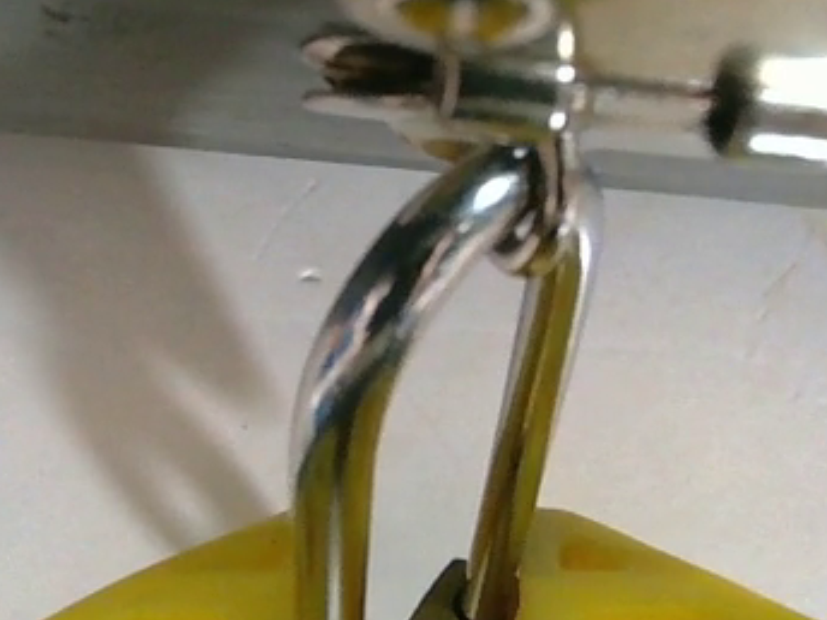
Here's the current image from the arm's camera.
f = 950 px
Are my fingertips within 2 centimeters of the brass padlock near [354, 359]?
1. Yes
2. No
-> 2.
